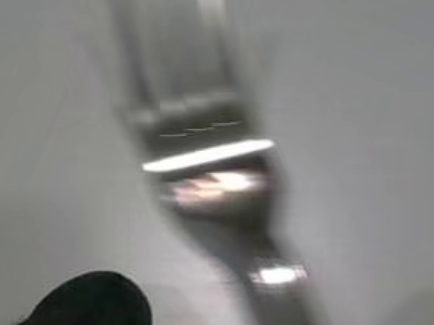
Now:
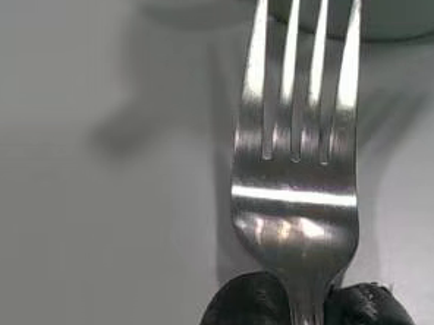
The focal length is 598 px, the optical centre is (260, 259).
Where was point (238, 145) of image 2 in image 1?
moved
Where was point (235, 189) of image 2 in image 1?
moved
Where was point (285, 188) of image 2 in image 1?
moved
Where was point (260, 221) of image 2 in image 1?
moved
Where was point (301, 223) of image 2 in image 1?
moved
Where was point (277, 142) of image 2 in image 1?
moved
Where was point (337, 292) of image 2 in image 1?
on the gripper
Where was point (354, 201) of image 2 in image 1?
moved
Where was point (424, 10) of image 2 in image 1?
out of view
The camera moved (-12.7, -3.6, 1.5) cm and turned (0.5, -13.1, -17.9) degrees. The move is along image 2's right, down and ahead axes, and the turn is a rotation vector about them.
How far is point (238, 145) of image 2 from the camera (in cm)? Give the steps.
Match in image 1: it moved, so can't triangulate
Depth ~ 12.0 cm
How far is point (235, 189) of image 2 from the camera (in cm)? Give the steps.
Match in image 1: it moved, so can't triangulate
Depth ~ 11.7 cm
